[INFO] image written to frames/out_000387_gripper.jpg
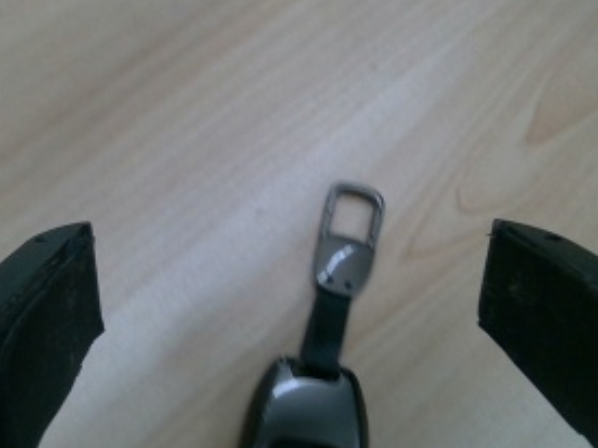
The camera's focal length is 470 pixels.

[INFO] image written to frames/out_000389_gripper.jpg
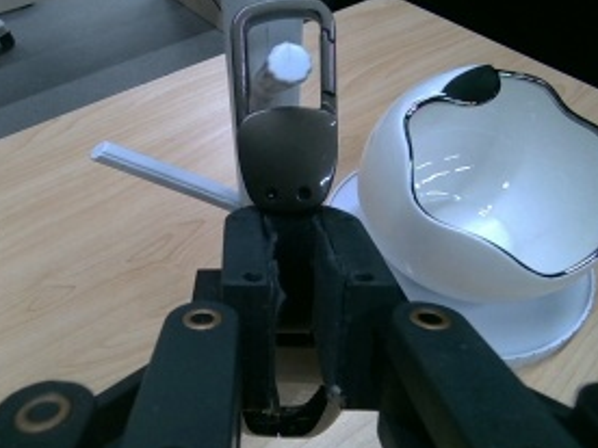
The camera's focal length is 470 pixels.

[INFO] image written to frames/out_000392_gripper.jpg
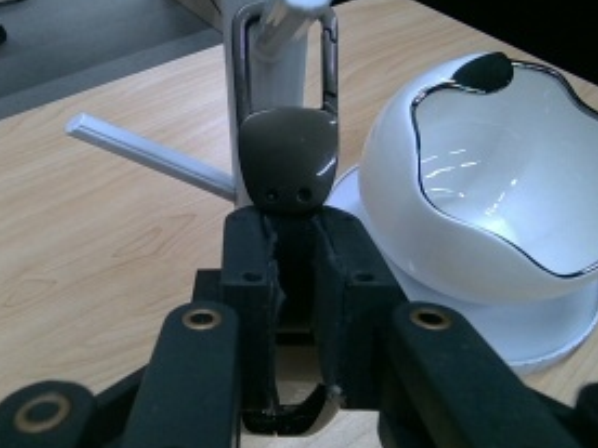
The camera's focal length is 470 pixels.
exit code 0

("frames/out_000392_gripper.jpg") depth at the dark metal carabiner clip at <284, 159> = 4.6 in
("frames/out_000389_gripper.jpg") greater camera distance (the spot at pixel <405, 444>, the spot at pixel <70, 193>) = the spot at pixel <70, 193>
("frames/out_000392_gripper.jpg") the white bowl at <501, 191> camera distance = 12.1 in
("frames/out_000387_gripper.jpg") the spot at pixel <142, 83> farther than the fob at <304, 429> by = 1.7 in
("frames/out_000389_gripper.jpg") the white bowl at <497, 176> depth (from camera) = 12.5 in
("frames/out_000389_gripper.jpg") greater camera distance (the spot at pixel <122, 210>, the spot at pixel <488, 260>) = the spot at pixel <122, 210>
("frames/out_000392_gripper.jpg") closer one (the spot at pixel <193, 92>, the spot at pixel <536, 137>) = the spot at pixel <536, 137>
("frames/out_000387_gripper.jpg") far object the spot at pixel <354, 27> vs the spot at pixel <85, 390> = the spot at pixel <354, 27>
